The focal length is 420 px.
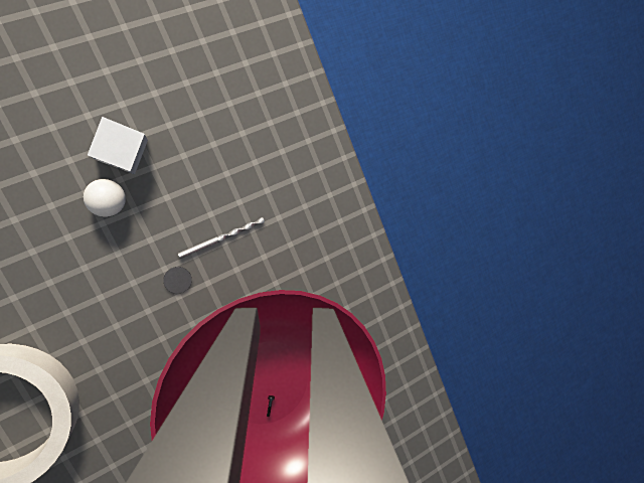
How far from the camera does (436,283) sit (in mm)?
1168

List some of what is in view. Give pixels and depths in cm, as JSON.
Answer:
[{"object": "bowl", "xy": [274, 376], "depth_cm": 35.8}, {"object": "bolt", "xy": [270, 405], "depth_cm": 35.4}, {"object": "ball", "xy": [104, 197], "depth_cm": 28.6}, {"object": "block", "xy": [118, 145], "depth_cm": 28.5}, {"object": "coin", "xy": [177, 280], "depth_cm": 32.9}]

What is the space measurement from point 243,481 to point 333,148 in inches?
11.22

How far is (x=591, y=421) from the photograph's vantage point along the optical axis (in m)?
1.40

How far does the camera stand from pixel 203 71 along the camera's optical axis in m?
0.33

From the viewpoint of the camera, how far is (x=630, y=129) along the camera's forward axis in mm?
1355

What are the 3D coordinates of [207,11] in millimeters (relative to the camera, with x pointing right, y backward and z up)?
(-89, -323, 178)

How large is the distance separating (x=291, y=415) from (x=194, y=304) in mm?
130

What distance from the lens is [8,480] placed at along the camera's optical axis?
11.16 inches

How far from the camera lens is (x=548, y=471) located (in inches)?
53.37

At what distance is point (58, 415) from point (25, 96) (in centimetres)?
22.4

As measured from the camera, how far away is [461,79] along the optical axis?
1144 mm

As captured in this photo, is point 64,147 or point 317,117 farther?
point 317,117

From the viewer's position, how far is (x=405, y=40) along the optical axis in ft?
3.55

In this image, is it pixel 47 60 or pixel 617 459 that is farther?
pixel 617 459

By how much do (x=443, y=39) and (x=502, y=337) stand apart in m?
0.87

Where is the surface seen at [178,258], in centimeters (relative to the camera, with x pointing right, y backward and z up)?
(-11.4, -33.0, -1.3)

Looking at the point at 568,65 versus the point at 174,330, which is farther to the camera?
the point at 568,65
